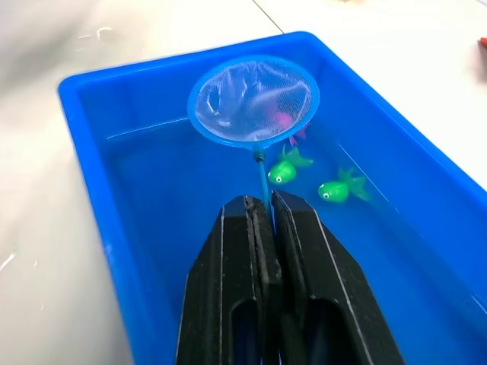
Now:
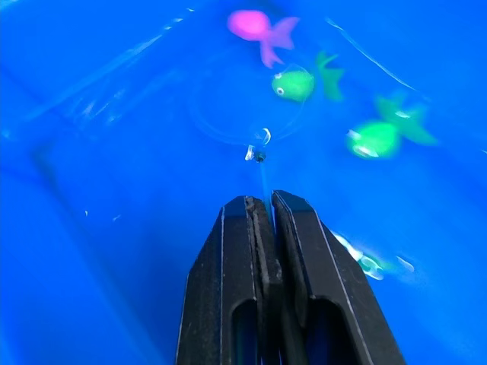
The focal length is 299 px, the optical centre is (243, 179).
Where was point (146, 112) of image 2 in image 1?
[180, 142]
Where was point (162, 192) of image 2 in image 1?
[178, 193]
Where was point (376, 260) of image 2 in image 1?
hidden
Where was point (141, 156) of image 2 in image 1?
[170, 168]
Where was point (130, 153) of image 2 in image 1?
[163, 165]
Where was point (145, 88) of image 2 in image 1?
[184, 128]
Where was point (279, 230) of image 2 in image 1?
on the gripper
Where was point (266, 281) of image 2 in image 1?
on the gripper
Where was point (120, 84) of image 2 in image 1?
[169, 121]
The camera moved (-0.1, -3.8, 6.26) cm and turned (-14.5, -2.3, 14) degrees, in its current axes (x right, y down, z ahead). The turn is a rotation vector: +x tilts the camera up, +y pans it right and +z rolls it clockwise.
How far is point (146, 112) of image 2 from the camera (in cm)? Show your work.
Same point in image 1: (180, 142)
Lens distortion: small
Corrected for the turn = (180, 142) rotated by (14.5, 2.3, -14) degrees = (172, 79)
Parallax in y = 79 - 112 = -33 px
Pixels from centre = 79 - 179 = -100 px
Depth = (focal length × move down - pixels from centre × move ahead) / parallax = (299 × (-3.8) - (-100) × 6.26) / (-33) = (-1136.2 - (-626)) / (-33) = -510.2 / (-33) = 15.5 cm
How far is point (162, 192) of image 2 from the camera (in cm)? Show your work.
Same point in image 1: (178, 193)
Lens distortion: small
Corrected for the turn = (178, 193) rotated by (14.5, 2.3, -14) degrees = (186, 132)
Parallax in y = 132 - 192 = -60 px
Pixels from centre = 132 - 179 = -47 px
Depth = (focal length × move down - pixels from centre × move ahead) / parallax = (299 × (-3.8) - (-47) × 6.26) / (-60) = (-1136.2 - (-294.22)) / (-60) = -841.98 / (-60) = 14.0 cm
